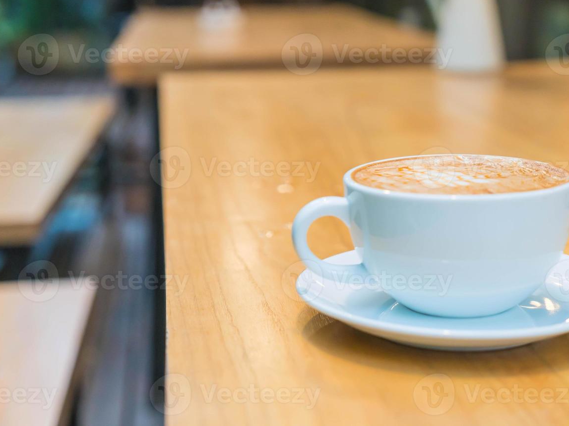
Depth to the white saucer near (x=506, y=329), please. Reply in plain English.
573 mm or so.

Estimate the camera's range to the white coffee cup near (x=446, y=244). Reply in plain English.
Somewhere near 576 mm.

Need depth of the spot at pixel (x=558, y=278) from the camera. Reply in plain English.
618 mm, roughly.

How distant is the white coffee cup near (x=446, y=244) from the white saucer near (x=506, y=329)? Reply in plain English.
That's roughly 49 mm.

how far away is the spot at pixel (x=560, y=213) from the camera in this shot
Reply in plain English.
The spot at pixel (x=560, y=213) sits about 582 mm away.

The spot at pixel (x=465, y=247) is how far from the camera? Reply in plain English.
That's 575 mm.

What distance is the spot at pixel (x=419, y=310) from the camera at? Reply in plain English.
It's 590 mm away.

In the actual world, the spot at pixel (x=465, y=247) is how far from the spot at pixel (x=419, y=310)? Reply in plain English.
They're about 40 mm apart.

